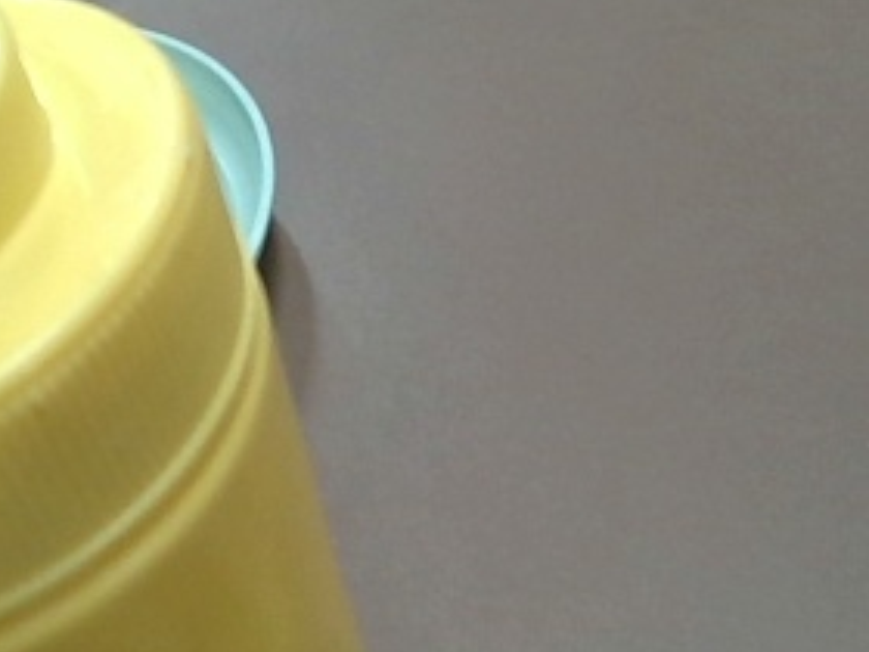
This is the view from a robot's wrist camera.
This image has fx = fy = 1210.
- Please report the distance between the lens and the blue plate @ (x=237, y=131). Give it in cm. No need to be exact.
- 34 cm
